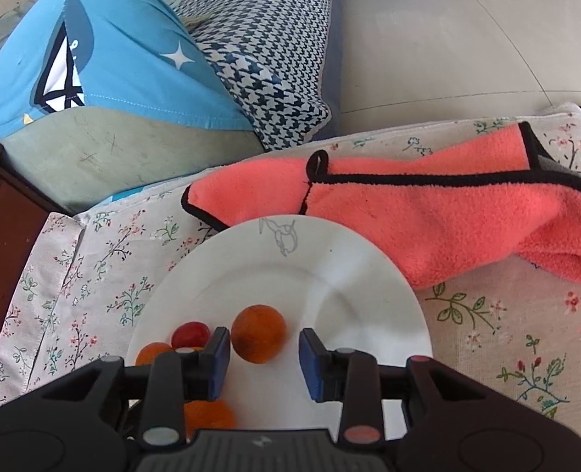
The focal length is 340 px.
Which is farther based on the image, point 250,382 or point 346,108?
point 346,108

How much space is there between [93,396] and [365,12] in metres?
1.328

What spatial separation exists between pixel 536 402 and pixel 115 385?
0.582 ft

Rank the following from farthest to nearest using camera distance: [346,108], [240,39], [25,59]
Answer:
[346,108]
[240,39]
[25,59]

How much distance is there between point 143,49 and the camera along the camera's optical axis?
8.80 inches

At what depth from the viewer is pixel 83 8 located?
18.4 cm

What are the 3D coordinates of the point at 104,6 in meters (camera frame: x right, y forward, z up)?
(-0.136, 0.190, 0.181)

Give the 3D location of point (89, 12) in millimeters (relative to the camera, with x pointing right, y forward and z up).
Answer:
(-149, 188, 177)

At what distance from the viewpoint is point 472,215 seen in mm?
141

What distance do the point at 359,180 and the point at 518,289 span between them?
10.9 centimetres

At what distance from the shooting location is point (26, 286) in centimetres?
32.3

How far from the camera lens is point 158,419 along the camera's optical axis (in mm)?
58

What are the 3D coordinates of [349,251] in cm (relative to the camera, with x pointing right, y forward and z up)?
(3.2, 18.3, -0.8)

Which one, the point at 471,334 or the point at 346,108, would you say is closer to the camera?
the point at 471,334

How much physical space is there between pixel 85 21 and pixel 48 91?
0.301ft

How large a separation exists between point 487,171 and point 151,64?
0.250 metres

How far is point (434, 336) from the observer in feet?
0.525

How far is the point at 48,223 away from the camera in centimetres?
37.1

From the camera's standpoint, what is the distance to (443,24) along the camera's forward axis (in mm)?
827

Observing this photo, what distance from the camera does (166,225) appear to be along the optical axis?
12.14 inches

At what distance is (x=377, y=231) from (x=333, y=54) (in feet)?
2.208

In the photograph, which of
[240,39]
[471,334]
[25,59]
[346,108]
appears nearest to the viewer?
[471,334]

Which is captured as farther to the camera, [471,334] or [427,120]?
[427,120]
